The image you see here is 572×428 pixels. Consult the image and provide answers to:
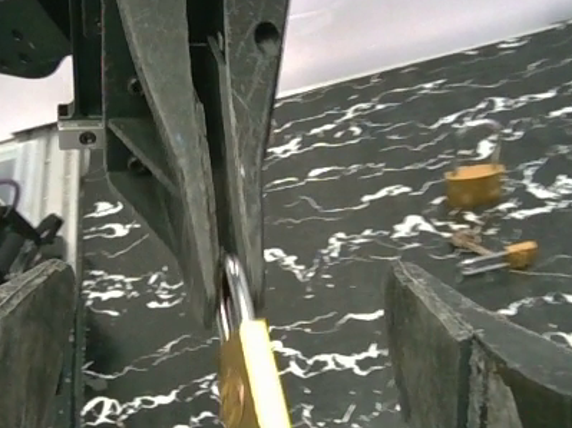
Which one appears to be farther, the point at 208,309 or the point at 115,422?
the point at 115,422

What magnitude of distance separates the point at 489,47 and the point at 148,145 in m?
0.728

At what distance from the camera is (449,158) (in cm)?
70.7

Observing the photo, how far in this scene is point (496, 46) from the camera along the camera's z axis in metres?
0.823

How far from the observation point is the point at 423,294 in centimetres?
11.8

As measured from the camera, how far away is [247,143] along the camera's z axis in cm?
17.4

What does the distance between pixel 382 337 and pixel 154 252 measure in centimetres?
26.4

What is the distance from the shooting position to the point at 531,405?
0.242ft

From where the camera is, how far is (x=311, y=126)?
776mm

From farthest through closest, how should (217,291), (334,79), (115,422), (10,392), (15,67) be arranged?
1. (334,79)
2. (115,422)
3. (15,67)
4. (217,291)
5. (10,392)

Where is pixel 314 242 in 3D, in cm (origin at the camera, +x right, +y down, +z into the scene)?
(2.9, 3.0, 65.9)

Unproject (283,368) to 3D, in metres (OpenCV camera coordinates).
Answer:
(-0.003, 0.141, 0.572)

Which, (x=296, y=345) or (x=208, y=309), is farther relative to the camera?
(x=296, y=345)

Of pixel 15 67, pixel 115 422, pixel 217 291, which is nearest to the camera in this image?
pixel 217 291

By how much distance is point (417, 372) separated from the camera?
0.121 metres

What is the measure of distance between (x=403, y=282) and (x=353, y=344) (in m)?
0.461

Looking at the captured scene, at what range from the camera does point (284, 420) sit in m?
0.140

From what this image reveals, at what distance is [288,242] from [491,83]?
0.336 meters

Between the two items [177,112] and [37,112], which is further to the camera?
[37,112]

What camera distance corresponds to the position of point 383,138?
744mm

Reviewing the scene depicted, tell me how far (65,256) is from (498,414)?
26.41 inches

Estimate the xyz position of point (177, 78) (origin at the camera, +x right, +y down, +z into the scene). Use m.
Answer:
(-0.030, -0.038, 0.171)
